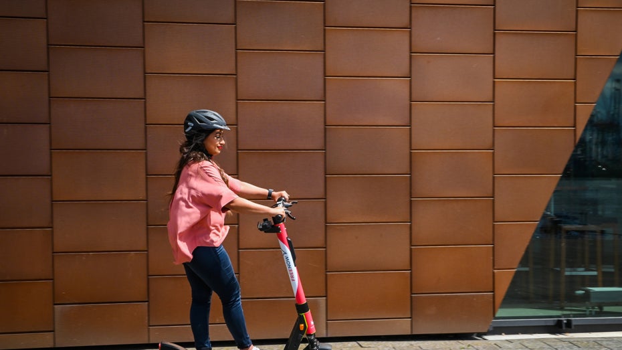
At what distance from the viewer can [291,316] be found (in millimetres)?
5695

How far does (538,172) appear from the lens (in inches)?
234

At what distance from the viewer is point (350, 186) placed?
575cm

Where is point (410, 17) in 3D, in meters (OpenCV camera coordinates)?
(0.89, -1.40, 5.75)

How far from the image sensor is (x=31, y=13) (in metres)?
5.34

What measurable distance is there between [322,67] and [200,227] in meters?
2.05

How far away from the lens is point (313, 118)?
567 centimetres

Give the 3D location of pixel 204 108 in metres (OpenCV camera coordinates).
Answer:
(-0.92, -0.58, 5.55)

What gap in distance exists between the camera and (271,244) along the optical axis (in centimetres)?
566

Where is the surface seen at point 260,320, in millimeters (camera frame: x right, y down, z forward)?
(-445, 1284, 5672)

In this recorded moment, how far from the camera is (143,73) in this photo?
548 centimetres

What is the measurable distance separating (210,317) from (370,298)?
1.44 metres

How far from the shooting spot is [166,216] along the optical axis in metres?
5.54

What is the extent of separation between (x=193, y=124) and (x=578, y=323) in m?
4.19

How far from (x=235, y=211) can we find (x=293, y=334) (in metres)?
0.96

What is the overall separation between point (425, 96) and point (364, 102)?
1.82 feet

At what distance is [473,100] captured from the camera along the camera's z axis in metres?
5.84

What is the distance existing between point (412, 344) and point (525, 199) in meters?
1.68
